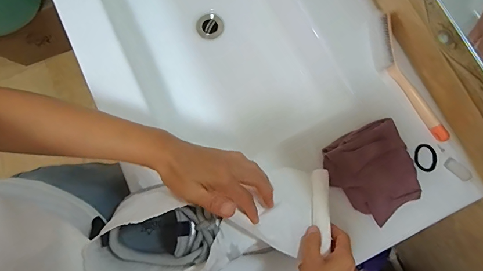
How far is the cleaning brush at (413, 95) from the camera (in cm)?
54.5
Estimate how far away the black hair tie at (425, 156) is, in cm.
53.4
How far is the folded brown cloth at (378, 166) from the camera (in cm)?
51.5
